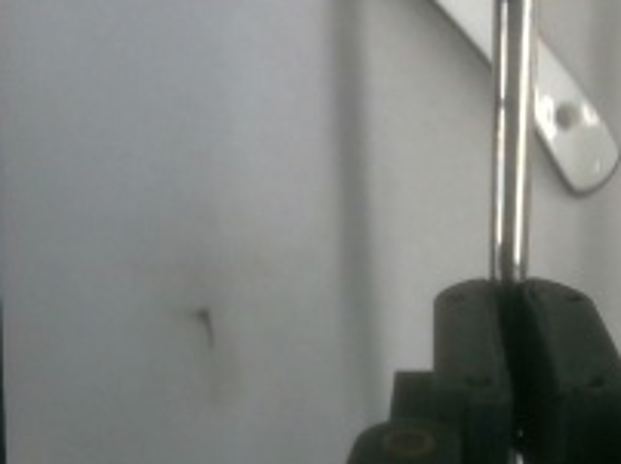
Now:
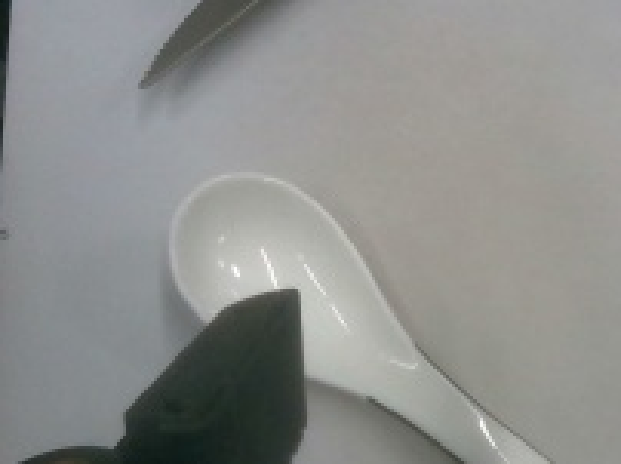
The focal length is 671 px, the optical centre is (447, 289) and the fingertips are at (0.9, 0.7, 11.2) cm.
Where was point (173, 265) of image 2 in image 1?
out of view
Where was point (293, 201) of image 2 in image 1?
out of view
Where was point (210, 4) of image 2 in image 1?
out of view
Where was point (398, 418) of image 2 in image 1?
[428, 0]
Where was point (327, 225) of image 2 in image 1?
out of view
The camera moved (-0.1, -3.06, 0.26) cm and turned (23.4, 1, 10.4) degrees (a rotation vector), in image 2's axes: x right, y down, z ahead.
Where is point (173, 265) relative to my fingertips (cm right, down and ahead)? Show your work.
Match in image 1: out of view, so can't triangulate
Depth ~ 16.2 cm
Right of the camera = (x - centre x) * depth / focal length = (173 - 447) * 16.2 / 671 = -6.6 cm
Down from the camera = (y - centre y) * depth / focal length = (265 - 289) * 16.2 / 671 = -0.6 cm
From the fingertips = (right, down, depth) - fingertips = (-6.6, -0.6, 16.2) - (0.9, 0.7, 11.2) = (-7.5, -1.3, 5.0) cm
Is that point where the fingertips would close? no
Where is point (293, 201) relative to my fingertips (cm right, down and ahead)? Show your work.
Match in image 1: out of view, so can't triangulate
Depth ~ 17.4 cm
Right of the camera = (x - centre x) * depth / focal length = (293 - 447) * 17.4 / 671 = -4.0 cm
Down from the camera = (y - centre y) * depth / focal length = (201 - 289) * 17.4 / 671 = -2.3 cm
From the fingertips = (right, down, depth) - fingertips = (-4.0, -2.3, 17.4) - (0.9, 0.7, 11.2) = (-4.9, -3.0, 6.2) cm
Is that point where the fingertips would close? no
